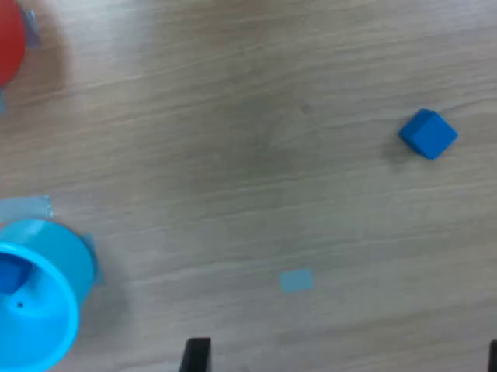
**For a 6 centimetres opening, is the blue cube at (429, 135) narrow enough?**
yes

